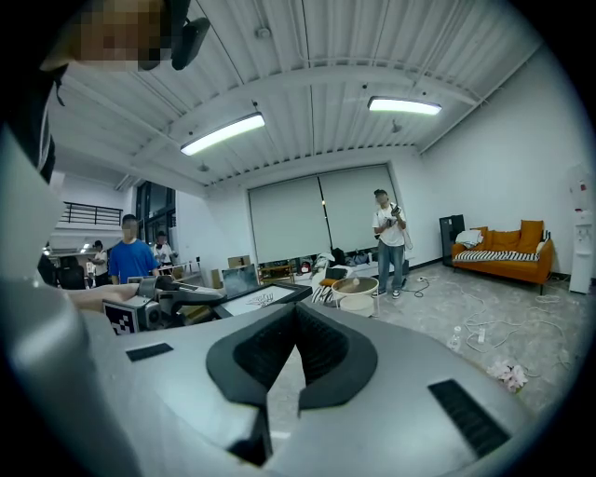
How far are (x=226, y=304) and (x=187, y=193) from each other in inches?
145.04

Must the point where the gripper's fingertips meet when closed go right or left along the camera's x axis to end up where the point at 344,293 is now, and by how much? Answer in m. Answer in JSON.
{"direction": "right", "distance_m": 0.542}

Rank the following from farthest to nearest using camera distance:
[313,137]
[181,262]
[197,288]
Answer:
[181,262] > [313,137] > [197,288]

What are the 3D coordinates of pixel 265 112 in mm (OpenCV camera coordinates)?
(-430, -1676, 1524)

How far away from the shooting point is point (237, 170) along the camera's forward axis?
2905mm

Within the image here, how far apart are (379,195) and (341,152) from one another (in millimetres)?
1613

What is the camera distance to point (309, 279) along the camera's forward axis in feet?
9.528

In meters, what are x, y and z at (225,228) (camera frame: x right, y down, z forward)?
(-1.738, -0.165, 3.189)

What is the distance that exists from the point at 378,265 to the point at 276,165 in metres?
2.917

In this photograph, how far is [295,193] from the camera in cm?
320.6

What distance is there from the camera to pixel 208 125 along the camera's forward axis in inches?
56.59

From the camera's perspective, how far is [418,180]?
102.08 inches

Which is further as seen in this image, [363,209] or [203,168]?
[363,209]

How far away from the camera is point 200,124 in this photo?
1369 mm

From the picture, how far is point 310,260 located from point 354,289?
1495mm

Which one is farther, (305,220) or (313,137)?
(305,220)

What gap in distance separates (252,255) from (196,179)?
89.52 inches

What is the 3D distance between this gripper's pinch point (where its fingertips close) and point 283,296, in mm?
104

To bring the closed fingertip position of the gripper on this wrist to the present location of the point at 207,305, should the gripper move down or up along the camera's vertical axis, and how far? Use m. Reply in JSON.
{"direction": "down", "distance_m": 0.058}

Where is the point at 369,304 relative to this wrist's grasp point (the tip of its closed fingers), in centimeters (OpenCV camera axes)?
(90.4, 80.7, 143.9)

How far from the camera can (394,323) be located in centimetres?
126.7

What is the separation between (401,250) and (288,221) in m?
2.318

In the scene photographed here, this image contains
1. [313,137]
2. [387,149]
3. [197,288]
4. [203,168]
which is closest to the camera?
[197,288]

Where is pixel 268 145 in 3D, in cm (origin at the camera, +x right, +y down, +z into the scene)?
(-53.0, -165.2, 230.3)

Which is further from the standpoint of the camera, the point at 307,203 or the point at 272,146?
the point at 307,203

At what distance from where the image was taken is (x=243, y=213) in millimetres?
3139

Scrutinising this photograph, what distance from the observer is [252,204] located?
10.866 ft
